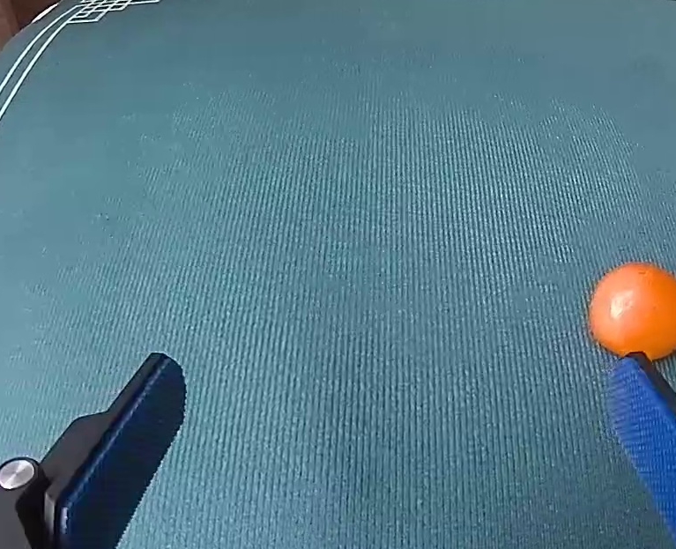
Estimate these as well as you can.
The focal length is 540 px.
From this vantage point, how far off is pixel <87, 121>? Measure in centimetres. roughly 28.2cm
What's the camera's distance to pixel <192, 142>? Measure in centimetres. roughly 26.9cm
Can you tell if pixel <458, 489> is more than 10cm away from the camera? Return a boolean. true
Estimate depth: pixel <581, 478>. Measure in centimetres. roughly 16.8cm
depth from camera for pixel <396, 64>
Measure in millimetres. roughly 306mm
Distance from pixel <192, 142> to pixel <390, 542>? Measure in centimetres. roughly 21.0cm
